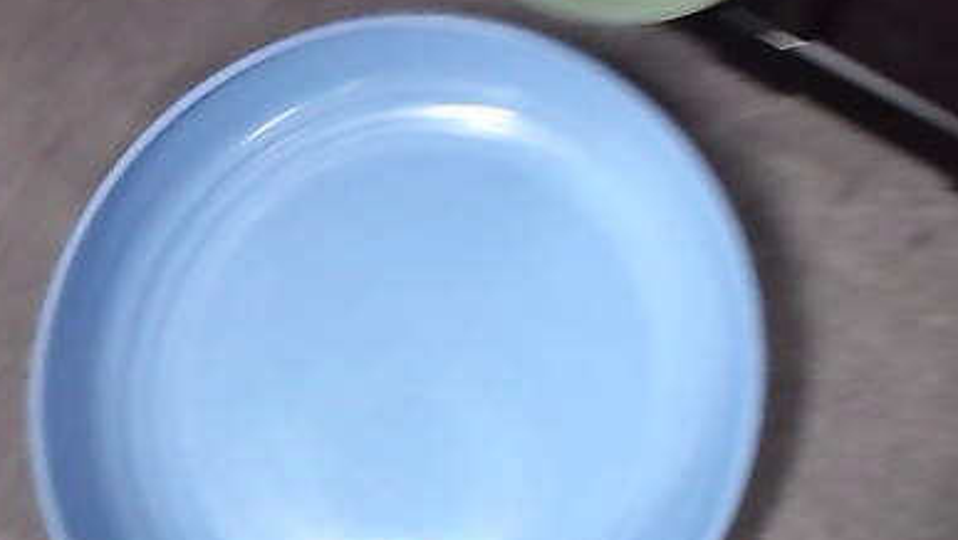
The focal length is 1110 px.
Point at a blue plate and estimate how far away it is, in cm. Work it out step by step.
Position in the image: (392, 377)
Opposite edges: (29, 425), (764, 341)
Size in the image = √((764 - 29)² + (425 - 341)²) = 740 px
Actual size ≈ 20.2 cm
Depth = focal length × actual size / size in the image = 1110 × 20.2 / 740 = 30.3 cm
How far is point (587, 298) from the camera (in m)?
0.319
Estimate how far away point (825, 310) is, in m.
0.316
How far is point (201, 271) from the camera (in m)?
0.338
